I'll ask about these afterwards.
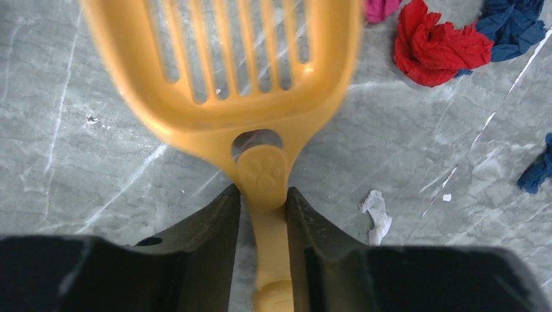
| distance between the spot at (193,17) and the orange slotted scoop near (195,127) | 5.2 centimetres. |
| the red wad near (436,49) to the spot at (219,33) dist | 10.2 centimetres. |
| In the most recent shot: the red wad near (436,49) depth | 12.8 centimetres. |
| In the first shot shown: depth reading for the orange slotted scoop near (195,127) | 12.8 centimetres. |
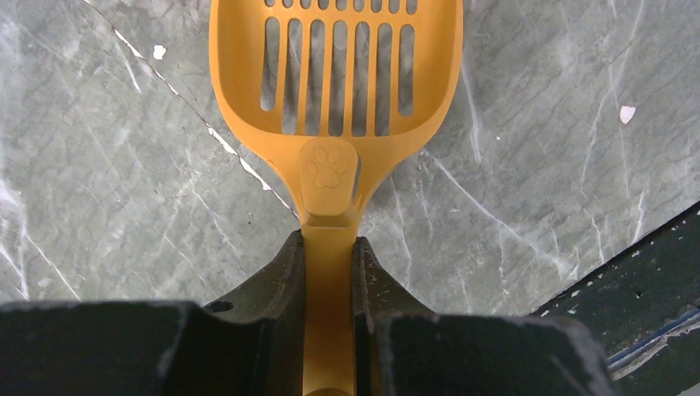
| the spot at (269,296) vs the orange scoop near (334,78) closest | The spot at (269,296). |
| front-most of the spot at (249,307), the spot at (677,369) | The spot at (249,307). |
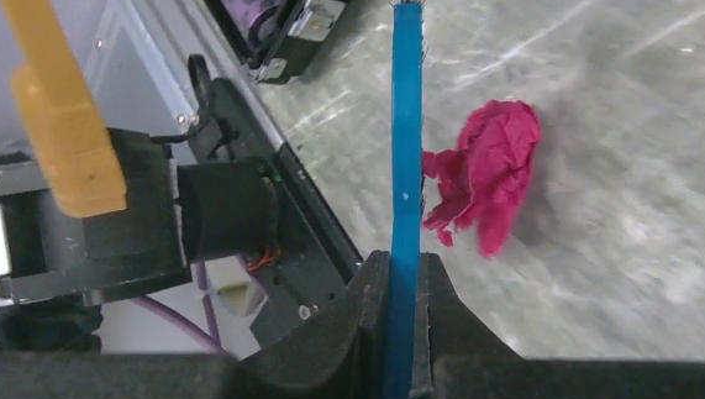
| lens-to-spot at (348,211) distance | 34.0 centimetres. |
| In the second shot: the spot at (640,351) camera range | 23.2 centimetres. |
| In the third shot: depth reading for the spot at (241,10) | 32.2 centimetres. |
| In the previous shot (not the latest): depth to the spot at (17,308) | 3.5 centimetres. |
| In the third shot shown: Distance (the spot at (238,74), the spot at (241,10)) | 8.7 centimetres. |
